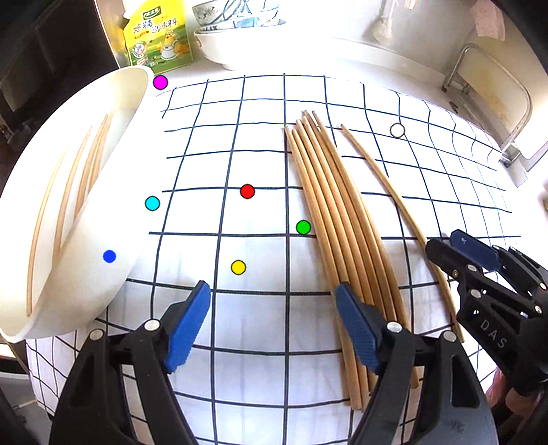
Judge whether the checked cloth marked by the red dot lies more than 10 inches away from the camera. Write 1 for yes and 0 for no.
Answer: 0
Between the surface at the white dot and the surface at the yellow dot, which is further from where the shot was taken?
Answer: surface at the white dot
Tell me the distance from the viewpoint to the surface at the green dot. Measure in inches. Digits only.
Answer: 5.7
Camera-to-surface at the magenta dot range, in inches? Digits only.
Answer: 9.9
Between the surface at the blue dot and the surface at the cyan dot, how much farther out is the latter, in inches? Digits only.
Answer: 1.6
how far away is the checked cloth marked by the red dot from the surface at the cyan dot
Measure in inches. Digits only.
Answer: 2.8
